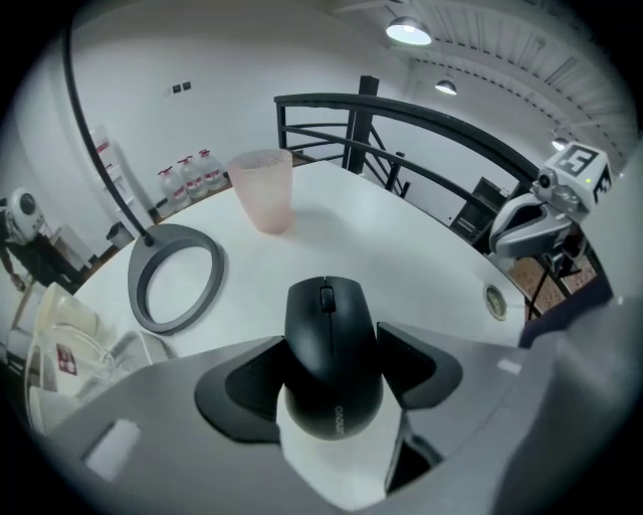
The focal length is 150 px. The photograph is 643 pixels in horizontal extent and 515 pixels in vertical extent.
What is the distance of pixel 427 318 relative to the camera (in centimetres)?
14.7

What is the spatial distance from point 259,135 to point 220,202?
248.8 cm

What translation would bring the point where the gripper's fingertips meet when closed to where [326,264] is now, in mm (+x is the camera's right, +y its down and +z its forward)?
(-6, -43, 75)

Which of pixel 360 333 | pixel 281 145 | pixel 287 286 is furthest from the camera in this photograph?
pixel 281 145

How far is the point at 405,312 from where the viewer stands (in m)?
0.151

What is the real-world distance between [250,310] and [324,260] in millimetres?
102

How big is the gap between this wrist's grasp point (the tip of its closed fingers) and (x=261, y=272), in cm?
10.7

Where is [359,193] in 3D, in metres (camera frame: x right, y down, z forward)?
(0.073, -0.133, 0.306)

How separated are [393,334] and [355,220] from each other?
0.634ft

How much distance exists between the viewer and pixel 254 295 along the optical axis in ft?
0.495

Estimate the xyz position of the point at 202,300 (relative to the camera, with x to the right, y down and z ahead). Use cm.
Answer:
(-13.0, 4.7, 13.2)

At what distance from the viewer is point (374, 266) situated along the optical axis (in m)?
0.189

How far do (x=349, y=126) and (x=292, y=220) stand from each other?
2011 mm

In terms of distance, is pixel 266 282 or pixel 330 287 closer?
pixel 330 287

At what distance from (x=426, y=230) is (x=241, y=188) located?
29.7cm

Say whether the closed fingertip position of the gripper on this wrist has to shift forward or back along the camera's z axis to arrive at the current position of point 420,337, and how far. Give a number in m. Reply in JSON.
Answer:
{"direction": "back", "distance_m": 0.038}

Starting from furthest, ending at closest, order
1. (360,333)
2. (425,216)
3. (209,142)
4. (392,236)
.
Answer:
(209,142) > (425,216) > (392,236) > (360,333)

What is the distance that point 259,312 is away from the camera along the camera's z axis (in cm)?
14.0

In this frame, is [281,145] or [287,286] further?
[281,145]

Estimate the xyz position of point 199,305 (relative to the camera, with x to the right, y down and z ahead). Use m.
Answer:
(-0.131, 0.052, 0.129)

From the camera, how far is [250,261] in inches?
7.02

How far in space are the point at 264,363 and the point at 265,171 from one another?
16.2 cm

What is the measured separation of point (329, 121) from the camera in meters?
2.279

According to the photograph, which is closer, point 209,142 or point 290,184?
point 290,184

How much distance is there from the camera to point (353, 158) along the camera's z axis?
1.946 meters

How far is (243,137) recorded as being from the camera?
1.724 meters

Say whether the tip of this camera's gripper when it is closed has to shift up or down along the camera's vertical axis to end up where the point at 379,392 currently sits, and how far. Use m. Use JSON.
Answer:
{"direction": "down", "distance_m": 0.040}
